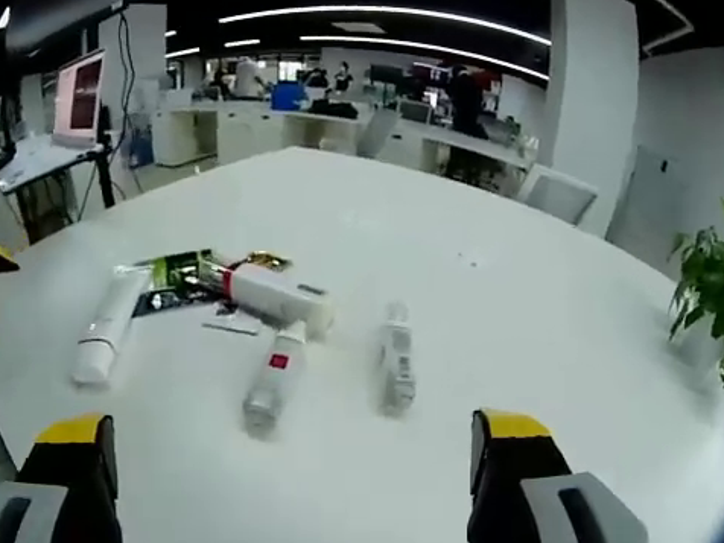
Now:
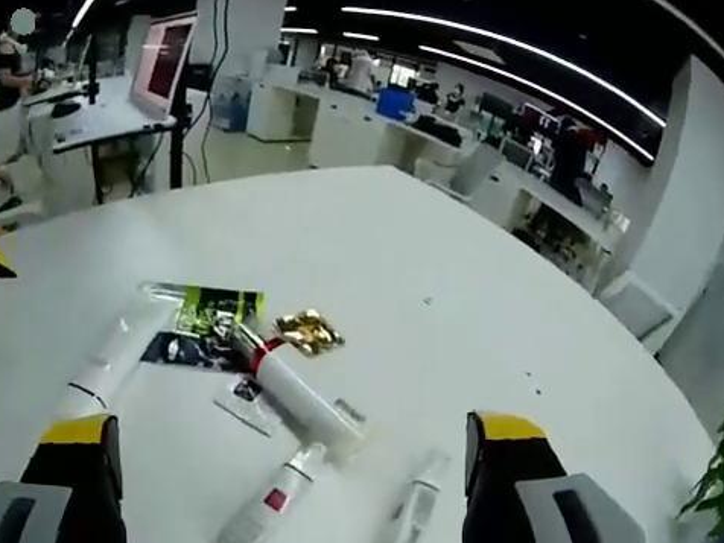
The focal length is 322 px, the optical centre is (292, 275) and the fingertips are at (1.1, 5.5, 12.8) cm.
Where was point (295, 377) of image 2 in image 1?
[262, 282]
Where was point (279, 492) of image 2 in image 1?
[279, 355]
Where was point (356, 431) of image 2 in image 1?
[322, 301]
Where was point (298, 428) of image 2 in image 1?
[276, 322]
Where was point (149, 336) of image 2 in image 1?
[134, 298]
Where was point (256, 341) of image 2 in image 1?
[222, 270]
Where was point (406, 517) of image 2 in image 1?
[392, 354]
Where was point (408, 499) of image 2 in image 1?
[387, 341]
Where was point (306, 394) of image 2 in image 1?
[274, 289]
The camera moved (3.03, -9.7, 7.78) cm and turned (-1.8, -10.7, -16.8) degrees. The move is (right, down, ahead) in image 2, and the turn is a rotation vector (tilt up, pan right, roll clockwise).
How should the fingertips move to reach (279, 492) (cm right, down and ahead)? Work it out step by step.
In image 1: (279, 355)
Lens distortion: too large to triangulate
Depth by eye ≈ 19.7 cm
Right of the camera ≈ -0.9 cm
Down from the camera ≈ 15.9 cm
From the fingertips = (right, down, depth) - fingertips = (-0.9, 15.9, 19.7) - (1.1, 5.5, 12.8) = (-2.0, 10.4, 6.9) cm
Between the fingers? no
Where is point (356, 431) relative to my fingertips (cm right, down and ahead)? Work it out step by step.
In image 1: (322, 301)
Lens distortion: too large to triangulate
Depth by eye ≈ 24.3 cm
Right of the camera ≈ 5.4 cm
Down from the camera ≈ 13.0 cm
From the fingertips = (right, down, depth) - fingertips = (5.4, 13.0, 24.3) - (1.1, 5.5, 12.8) = (4.3, 7.5, 11.5) cm
Between the fingers? no
